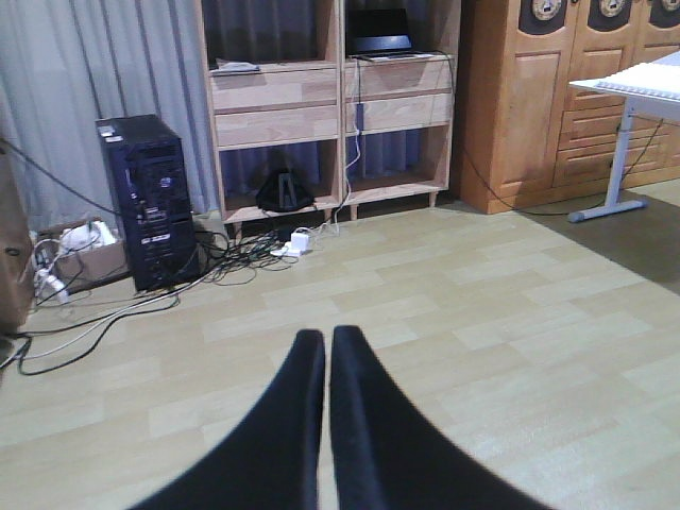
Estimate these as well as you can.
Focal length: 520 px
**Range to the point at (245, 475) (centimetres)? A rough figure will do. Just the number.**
7

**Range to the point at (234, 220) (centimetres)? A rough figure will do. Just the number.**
241

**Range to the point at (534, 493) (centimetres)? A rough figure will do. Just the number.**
116

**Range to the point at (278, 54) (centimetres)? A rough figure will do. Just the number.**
254

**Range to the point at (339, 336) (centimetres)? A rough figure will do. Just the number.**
12

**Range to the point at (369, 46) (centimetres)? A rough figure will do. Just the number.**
249

